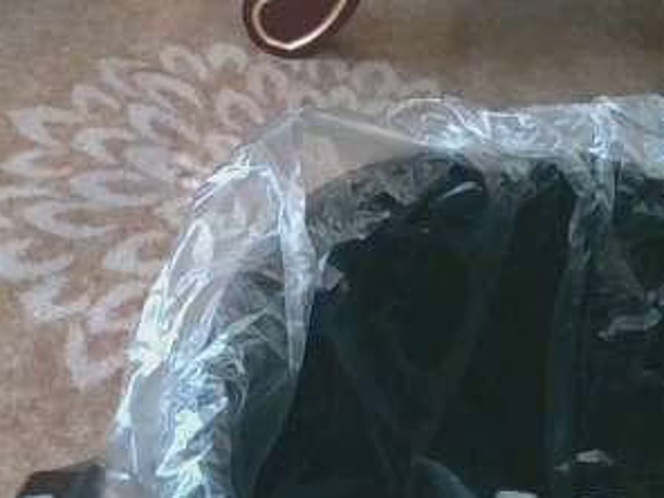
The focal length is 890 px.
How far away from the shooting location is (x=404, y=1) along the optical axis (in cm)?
89.2

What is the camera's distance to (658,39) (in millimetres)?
960

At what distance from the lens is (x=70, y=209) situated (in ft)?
1.87

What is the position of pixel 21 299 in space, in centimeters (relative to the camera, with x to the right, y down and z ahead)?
(-18.5, 3.0, 50.7)

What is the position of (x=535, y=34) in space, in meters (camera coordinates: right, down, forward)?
(0.195, -0.208, 0.903)

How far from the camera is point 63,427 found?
45.3 cm

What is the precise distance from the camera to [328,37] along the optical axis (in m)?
0.76

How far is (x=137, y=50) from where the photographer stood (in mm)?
723

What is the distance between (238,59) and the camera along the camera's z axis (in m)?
0.75

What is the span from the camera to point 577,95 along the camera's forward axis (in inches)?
33.15

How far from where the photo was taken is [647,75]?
35.38 inches
